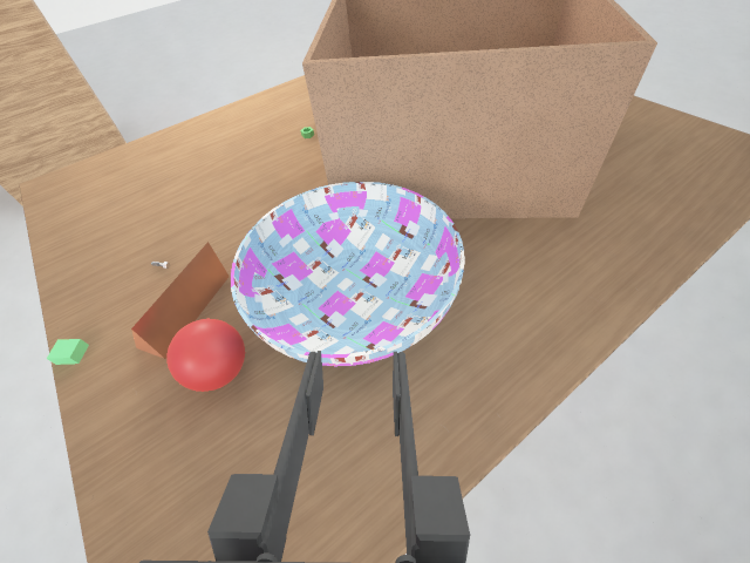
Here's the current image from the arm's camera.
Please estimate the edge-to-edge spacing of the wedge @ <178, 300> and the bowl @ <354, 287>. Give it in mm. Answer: 47
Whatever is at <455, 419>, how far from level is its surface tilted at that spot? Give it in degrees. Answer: 0
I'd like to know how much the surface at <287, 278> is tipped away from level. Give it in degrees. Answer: 31
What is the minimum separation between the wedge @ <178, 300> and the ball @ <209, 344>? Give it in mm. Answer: 33
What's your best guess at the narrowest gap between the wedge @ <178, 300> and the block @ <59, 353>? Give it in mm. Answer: 57
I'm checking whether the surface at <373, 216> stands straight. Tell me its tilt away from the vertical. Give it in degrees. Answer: 44
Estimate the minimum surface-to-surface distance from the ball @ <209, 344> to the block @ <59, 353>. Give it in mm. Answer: 128
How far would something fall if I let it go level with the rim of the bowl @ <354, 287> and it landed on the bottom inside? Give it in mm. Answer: 67
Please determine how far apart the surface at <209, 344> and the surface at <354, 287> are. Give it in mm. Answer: 164
